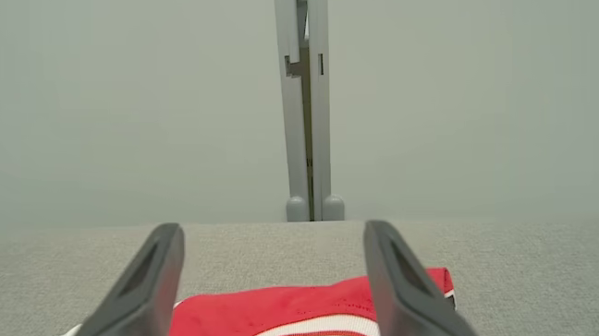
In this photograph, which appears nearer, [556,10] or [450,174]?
[556,10]

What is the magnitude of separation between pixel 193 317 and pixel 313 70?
58.7 cm

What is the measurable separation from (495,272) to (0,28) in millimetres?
871

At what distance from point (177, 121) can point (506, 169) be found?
0.583 meters

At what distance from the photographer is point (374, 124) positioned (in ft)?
2.649

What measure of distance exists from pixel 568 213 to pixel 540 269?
20.31 inches

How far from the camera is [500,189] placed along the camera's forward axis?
2.733 feet

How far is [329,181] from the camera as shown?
85.0 centimetres

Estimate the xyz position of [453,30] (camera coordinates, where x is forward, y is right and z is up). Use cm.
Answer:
(75.1, 23.9, 21.4)

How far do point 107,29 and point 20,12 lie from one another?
161 mm

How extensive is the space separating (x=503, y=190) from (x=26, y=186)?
2.994ft

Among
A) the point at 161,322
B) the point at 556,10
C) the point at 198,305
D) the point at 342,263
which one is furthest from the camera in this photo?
the point at 556,10

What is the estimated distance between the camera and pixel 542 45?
2.465 feet

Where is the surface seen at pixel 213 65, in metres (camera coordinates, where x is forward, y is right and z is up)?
(0.796, -0.150, 0.178)

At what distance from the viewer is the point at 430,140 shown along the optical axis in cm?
81.2

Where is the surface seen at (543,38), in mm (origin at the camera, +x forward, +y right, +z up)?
(747, 373, 198)

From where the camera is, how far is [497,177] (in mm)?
827

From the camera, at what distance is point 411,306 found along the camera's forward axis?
8.1 cm

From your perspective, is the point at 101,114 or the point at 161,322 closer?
the point at 161,322

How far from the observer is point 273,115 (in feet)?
2.696

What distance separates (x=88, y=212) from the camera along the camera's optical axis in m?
0.899

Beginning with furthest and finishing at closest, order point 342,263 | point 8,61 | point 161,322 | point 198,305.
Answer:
point 8,61 → point 342,263 → point 198,305 → point 161,322

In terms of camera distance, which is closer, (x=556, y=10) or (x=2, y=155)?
(x=556, y=10)
